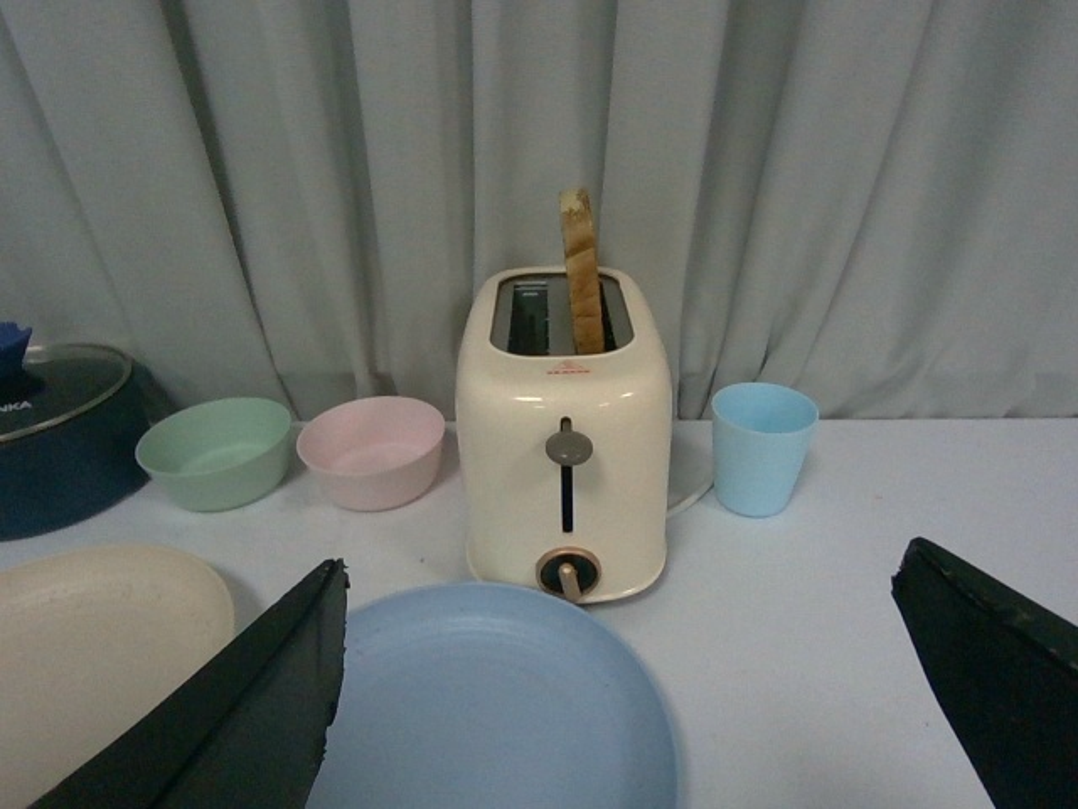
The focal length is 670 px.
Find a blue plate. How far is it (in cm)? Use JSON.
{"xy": [489, 695], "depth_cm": 37.4}
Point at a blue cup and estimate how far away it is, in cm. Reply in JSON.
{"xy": [758, 454], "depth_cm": 47.5}
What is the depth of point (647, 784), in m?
0.316
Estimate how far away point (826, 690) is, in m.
0.380
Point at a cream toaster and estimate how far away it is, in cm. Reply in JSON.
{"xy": [563, 430], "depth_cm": 35.3}
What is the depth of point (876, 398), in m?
0.614
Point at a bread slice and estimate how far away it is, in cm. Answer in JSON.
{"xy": [578, 231], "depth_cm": 40.1}
